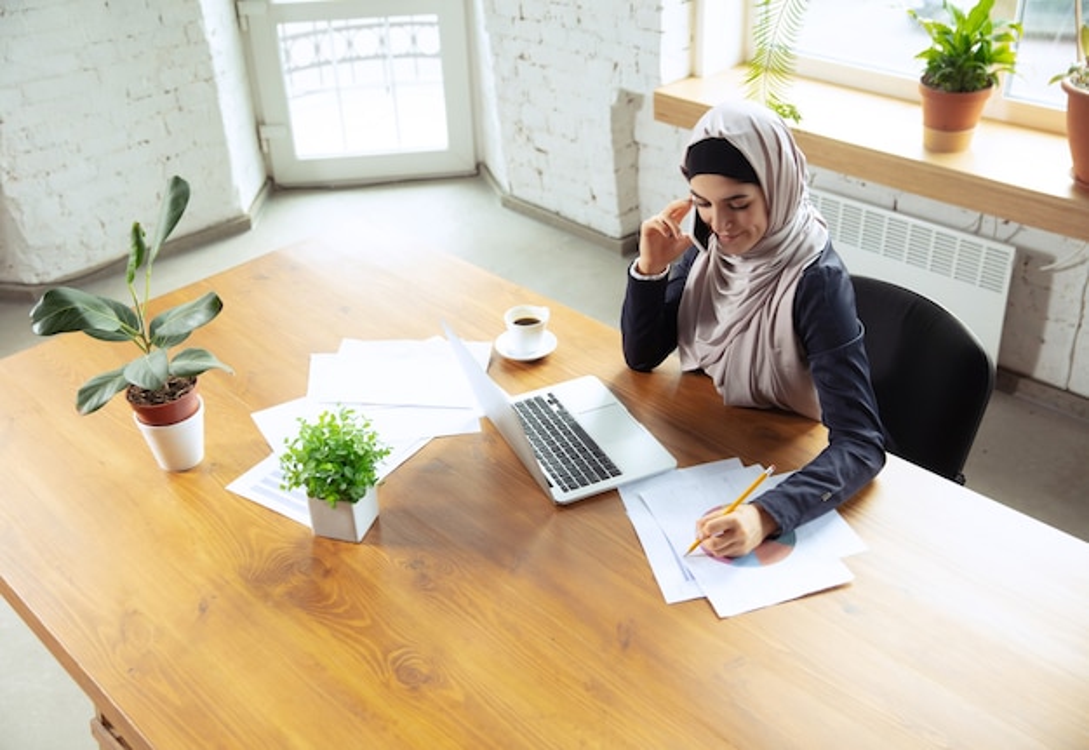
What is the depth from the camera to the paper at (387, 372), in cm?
197.7
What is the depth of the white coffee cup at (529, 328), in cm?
200.2
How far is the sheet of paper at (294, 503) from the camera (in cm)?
172.0
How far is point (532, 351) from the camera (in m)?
2.004
